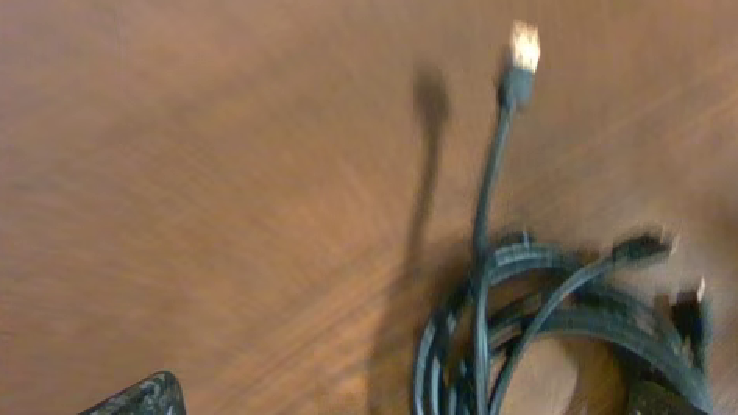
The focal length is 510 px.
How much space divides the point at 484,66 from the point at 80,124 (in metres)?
0.21

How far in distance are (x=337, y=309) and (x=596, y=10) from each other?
244 mm

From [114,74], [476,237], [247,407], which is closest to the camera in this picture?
[247,407]

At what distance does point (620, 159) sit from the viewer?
0.27 m

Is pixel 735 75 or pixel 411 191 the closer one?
pixel 411 191

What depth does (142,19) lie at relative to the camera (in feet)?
0.94

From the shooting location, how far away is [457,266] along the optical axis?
0.24 m

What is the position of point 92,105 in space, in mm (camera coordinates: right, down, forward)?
(-135, -50, 264)

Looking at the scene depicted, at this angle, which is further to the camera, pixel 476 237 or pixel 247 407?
pixel 476 237

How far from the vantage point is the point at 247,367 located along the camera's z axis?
0.713 ft

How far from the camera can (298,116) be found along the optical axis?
26.7 centimetres

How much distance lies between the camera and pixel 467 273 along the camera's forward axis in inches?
9.33

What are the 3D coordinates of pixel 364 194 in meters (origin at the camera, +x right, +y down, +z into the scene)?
(-0.002, -0.006, 0.251)

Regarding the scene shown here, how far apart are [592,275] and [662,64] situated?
0.504ft

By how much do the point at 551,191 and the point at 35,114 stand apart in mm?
258

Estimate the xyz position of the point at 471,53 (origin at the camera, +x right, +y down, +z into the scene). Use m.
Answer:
(0.060, -0.088, 0.289)

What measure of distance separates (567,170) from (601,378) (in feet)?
0.35

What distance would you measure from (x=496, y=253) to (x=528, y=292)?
25 millimetres

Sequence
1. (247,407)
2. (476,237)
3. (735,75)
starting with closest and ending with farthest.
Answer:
(247,407) → (476,237) → (735,75)

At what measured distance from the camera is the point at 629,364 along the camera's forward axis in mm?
223

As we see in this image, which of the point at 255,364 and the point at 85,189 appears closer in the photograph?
the point at 255,364

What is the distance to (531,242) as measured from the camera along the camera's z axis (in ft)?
0.79

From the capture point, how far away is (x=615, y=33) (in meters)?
0.30
